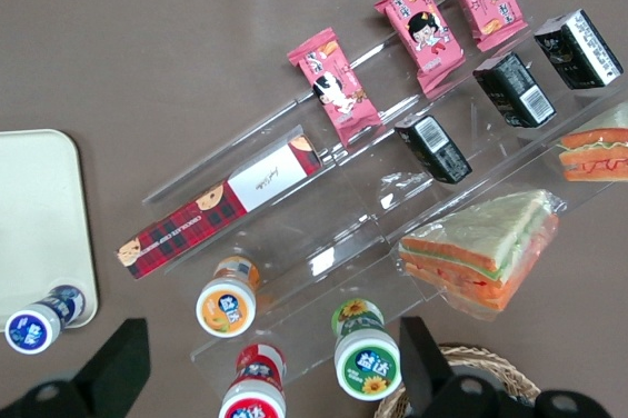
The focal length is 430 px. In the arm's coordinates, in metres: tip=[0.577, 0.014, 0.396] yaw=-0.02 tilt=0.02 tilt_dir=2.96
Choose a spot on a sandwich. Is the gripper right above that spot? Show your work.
Sandwich: at (612, 148)
Spot straight below the gripper: (304, 176)
Offset right in the image ≈ 0.265 m
Offset up in the image ≈ 0.044 m
Image right, in the arm's axes = (cos(yaw), sin(yaw)) = (cos(-0.02), sin(-0.02)) = (1.000, -0.020)
Image up, in the arm's axes = (-sin(yaw), cos(yaw)) = (0.020, 1.000)
Move = offset right × image right + offset up × image up = 0.265 × (1.000, -0.020) + 0.044 × (0.020, 1.000) = (0.266, 0.039) m
Target = tip + move = (0.577, 0.014) + (0.266, 0.039) = (0.843, 0.053) m
Distance to move = √(0.266² + 0.039²) = 0.269 m
Lined up (within 0.02 m)? 0.269 ≥ 0.02, so no
